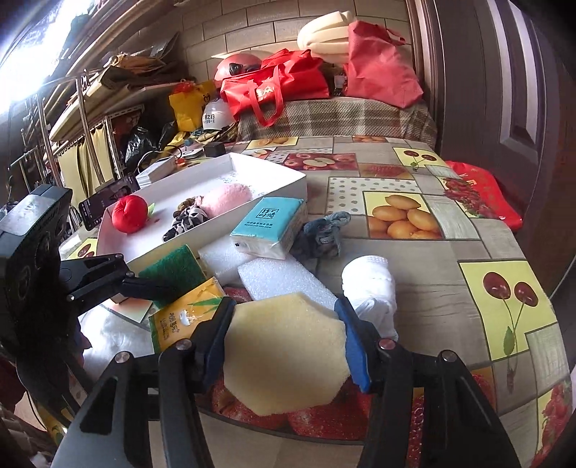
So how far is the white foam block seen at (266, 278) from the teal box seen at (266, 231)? 1.6 in.
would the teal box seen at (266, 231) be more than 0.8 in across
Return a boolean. True
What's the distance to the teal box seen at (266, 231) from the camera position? 7.5 in.
